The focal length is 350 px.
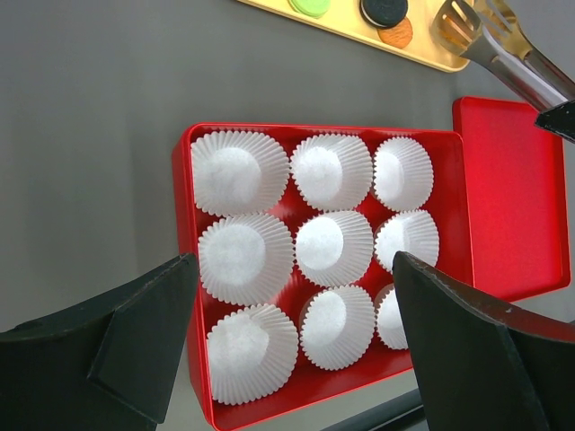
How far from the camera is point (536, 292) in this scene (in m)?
0.458

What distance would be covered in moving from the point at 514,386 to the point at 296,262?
21.9 cm

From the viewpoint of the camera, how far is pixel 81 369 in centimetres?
7.1

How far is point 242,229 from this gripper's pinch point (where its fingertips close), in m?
0.127

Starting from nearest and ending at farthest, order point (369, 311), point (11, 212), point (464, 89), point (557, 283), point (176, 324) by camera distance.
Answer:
point (176, 324) → point (11, 212) → point (369, 311) → point (464, 89) → point (557, 283)

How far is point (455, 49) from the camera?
1.174 feet

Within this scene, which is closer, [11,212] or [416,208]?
[11,212]

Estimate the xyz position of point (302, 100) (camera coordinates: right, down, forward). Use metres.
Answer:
(0.009, -0.104, 0.316)

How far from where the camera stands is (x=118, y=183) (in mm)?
251

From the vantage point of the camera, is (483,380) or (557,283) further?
(557,283)

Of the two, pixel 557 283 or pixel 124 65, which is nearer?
pixel 124 65

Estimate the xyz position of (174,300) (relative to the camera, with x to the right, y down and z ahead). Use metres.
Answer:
(-0.041, 0.030, 0.123)

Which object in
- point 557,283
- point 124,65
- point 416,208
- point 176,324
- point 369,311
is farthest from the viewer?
point 557,283

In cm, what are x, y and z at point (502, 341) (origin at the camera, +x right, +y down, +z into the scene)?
(4.1, 2.5, 6.8)

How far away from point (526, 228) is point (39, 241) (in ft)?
1.707

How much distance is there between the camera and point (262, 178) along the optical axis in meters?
0.274

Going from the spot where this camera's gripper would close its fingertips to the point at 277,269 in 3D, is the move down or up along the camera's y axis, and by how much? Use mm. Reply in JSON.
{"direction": "down", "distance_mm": 23}

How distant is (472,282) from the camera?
1.039ft

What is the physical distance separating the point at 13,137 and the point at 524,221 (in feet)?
1.752

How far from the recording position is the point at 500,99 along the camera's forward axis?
428mm

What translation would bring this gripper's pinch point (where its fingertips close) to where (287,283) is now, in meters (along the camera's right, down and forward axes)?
(-0.005, 0.038, 0.150)

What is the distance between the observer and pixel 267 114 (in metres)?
0.302

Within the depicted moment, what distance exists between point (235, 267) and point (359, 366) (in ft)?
0.445

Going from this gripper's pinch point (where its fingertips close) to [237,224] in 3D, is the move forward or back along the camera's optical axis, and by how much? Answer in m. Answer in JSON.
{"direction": "forward", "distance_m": 0.117}

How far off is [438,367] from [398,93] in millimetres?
323

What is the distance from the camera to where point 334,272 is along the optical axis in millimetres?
300

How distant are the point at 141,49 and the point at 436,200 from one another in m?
0.291
